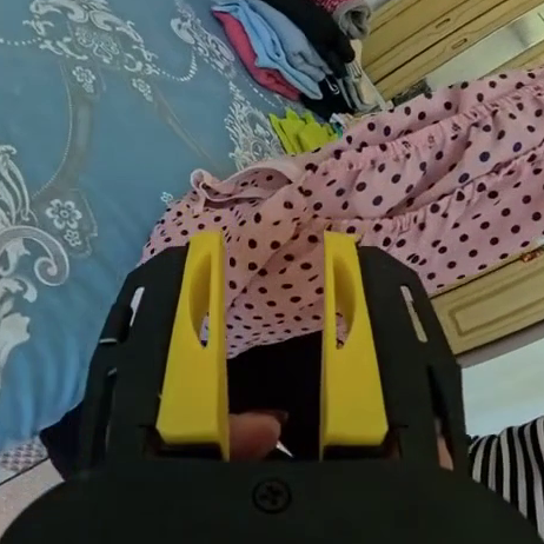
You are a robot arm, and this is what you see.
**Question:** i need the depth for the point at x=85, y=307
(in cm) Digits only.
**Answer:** 27.0

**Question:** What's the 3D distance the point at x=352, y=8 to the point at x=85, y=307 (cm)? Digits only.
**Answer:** 91.3

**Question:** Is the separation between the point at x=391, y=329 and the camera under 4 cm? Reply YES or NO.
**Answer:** NO.

